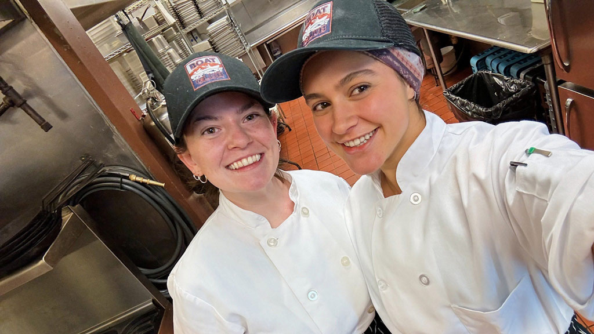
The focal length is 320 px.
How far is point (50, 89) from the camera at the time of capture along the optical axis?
74.3 inches

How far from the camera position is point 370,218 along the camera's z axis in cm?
115

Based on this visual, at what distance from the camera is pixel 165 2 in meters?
5.66

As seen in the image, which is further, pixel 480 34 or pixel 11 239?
pixel 480 34

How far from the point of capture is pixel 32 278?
1535 millimetres

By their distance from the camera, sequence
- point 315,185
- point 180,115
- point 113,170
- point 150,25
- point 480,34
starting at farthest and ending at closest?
point 150,25
point 480,34
point 113,170
point 315,185
point 180,115

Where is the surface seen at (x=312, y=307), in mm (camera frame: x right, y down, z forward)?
(56, 495, 1146)

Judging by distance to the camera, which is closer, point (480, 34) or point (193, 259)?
point (193, 259)

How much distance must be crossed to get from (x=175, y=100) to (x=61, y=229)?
1.16 metres

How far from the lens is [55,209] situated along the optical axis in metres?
1.76

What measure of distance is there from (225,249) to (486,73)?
283 centimetres

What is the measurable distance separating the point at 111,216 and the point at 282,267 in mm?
1735

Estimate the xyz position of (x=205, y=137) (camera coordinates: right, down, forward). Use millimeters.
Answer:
(-322, -103, 1136)

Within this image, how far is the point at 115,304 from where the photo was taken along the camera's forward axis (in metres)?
2.31

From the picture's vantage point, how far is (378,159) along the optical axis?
898 millimetres

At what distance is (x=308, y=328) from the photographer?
1139 millimetres

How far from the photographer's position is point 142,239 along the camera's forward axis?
2.49 m

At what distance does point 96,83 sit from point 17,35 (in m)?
0.44

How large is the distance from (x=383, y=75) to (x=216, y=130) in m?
0.60

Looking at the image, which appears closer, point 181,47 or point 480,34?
point 480,34

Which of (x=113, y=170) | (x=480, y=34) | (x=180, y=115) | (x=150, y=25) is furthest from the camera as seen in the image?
(x=150, y=25)

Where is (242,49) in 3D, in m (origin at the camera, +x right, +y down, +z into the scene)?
(-1.04, -2.23, 6.15)

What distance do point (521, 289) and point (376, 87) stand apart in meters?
0.63
